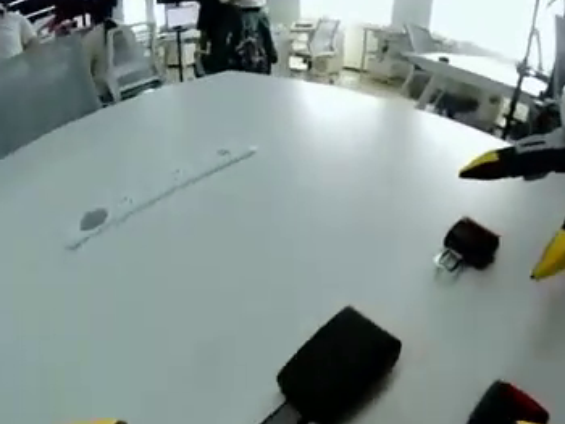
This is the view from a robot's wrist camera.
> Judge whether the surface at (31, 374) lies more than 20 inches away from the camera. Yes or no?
no
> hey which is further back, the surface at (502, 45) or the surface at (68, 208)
I'd go with the surface at (502, 45).
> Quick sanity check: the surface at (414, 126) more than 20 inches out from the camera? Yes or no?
yes
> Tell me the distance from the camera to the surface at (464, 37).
I'd estimate 132.7 inches.
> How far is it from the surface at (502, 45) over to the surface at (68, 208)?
Straight line: 172.8 inches.
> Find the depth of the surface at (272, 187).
Estimated at 16.9 inches.
